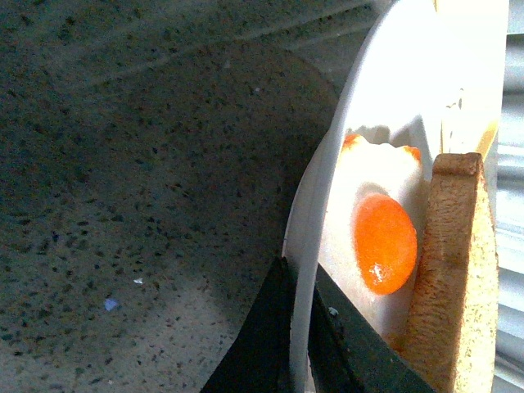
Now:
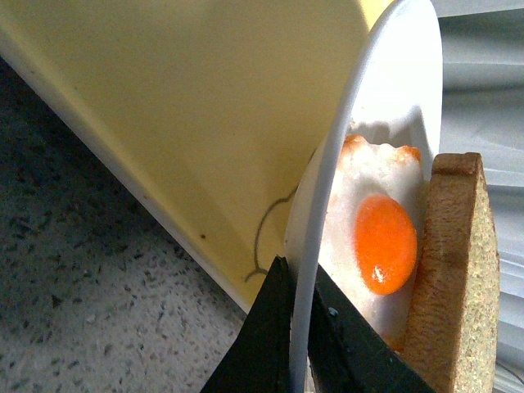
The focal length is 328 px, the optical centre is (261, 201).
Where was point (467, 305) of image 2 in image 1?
moved
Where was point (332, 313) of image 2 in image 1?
on the gripper
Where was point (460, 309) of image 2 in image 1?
moved
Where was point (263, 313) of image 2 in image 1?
on the gripper
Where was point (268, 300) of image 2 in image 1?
on the gripper
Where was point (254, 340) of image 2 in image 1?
on the gripper
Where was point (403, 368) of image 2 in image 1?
on the gripper
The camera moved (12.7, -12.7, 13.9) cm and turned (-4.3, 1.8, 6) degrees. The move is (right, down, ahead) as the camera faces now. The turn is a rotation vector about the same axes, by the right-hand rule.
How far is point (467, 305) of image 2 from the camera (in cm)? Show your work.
In image 1: it moved, so can't triangulate
Depth by eye ≈ 12.7 cm
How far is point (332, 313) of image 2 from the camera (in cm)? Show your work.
In image 1: it moves with the camera, so can't triangulate
Depth by eye ≈ 7.3 cm
